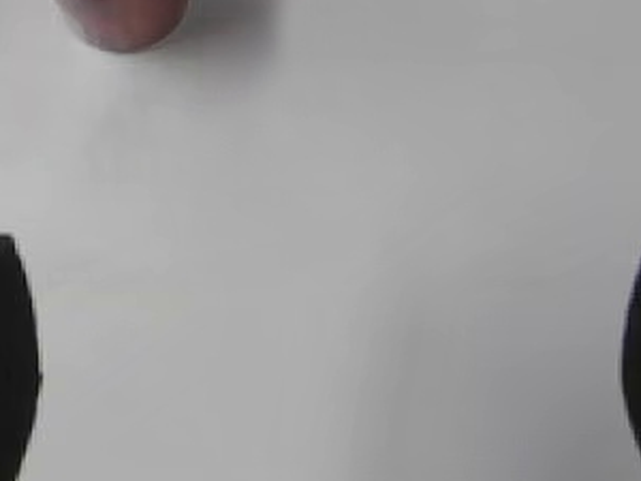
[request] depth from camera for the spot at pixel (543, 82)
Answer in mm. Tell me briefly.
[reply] 462 millimeters, roughly.
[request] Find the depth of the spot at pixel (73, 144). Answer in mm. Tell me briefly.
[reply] Looks like 437 millimeters.
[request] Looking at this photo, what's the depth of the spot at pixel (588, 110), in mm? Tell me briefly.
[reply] Estimated at 464 millimeters.
